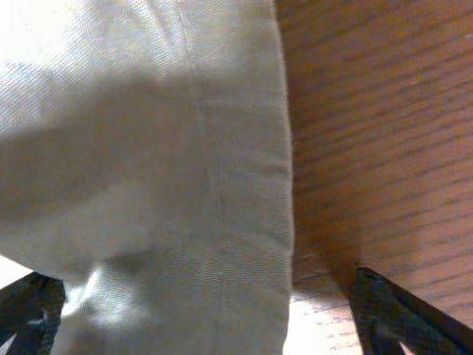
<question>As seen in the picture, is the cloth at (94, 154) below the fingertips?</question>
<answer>no</answer>
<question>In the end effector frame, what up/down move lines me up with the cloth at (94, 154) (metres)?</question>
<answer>0.039 up</answer>
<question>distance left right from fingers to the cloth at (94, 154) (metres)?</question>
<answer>0.032 left</answer>
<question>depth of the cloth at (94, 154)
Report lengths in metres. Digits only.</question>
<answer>0.091</answer>
